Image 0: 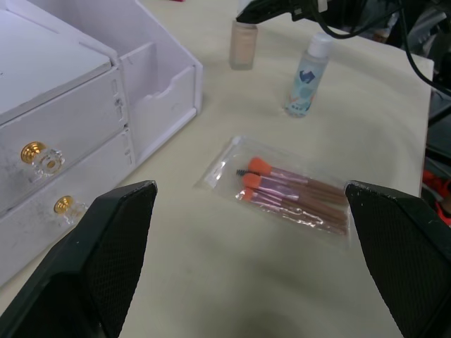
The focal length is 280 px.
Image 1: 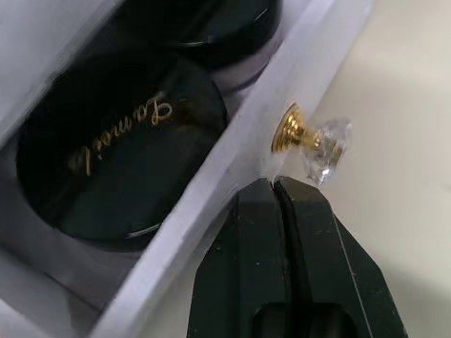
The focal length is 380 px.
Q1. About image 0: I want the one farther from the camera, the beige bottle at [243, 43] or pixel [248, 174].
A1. The beige bottle at [243, 43].

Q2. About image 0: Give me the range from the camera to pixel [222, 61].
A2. Approx. 45.5 centimetres.

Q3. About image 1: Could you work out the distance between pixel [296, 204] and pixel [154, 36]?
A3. Approx. 6.1 centimetres.

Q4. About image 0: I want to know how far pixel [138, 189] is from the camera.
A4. Approx. 8.5 centimetres.

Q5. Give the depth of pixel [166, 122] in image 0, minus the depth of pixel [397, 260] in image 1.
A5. 18.7 centimetres.

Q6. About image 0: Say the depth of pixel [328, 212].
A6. Approx. 26.5 centimetres.

